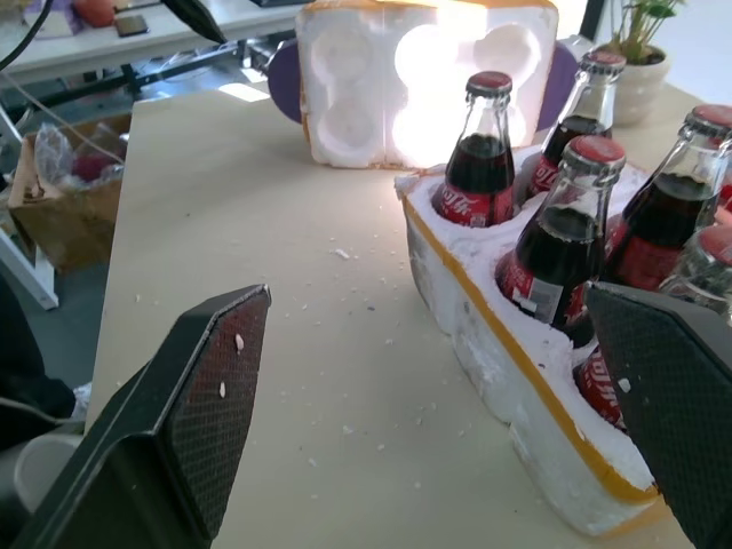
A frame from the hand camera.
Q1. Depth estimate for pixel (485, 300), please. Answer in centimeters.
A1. I'd say 25.7cm.

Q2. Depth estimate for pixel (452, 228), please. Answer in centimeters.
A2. I'd say 30.6cm.

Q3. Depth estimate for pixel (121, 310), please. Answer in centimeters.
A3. I'd say 41.4cm.

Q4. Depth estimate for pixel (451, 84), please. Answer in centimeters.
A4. I'd say 47.8cm.

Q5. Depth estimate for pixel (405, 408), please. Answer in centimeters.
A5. I'd say 32.8cm.

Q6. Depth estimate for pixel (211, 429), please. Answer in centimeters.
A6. I'd say 6.9cm.

